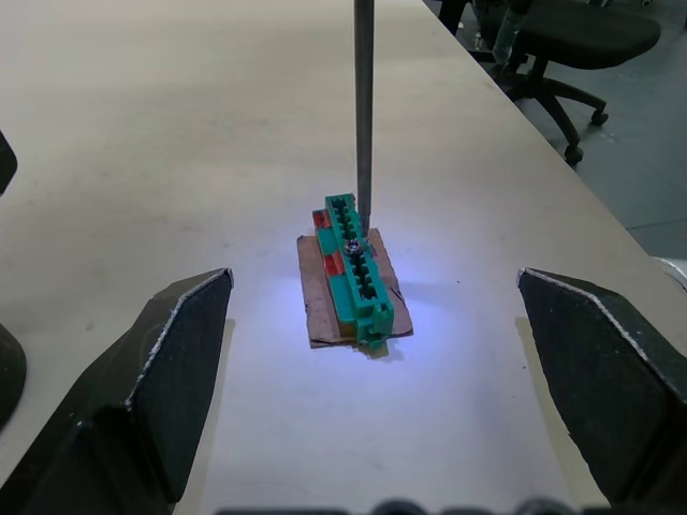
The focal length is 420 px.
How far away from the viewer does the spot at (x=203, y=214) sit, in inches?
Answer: I'd say 5.9 inches.
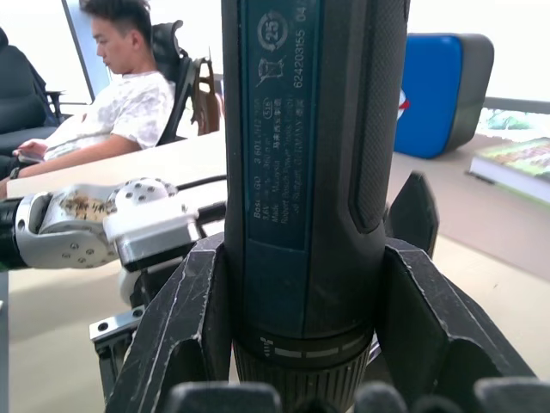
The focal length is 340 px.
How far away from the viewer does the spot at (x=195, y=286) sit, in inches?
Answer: I'd say 2.6 inches.
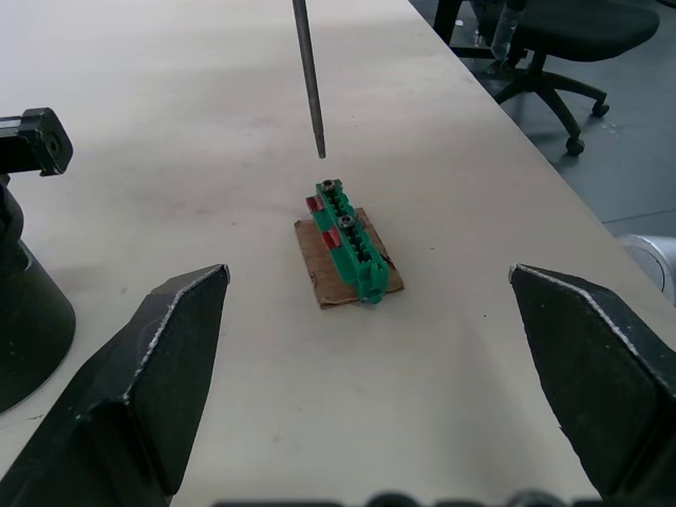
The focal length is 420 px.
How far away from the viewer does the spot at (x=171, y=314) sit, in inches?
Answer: I'd say 2.8 inches.
